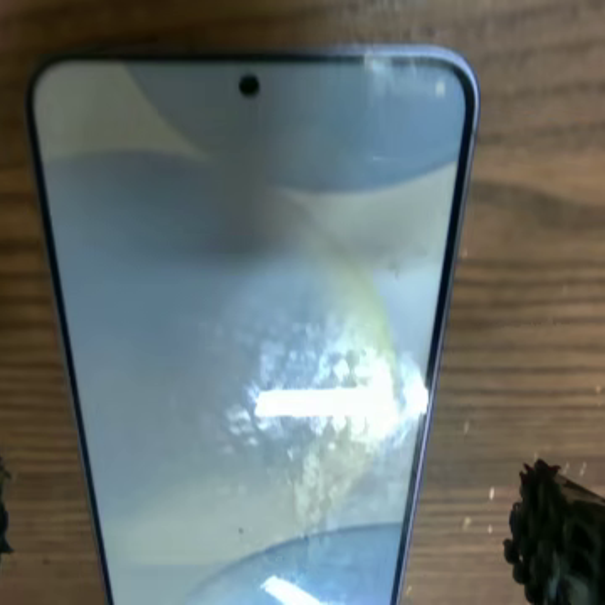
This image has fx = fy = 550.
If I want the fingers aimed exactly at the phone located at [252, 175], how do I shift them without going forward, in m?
left: 0.00; up: 0.05
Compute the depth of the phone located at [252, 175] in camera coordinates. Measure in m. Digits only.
0.09
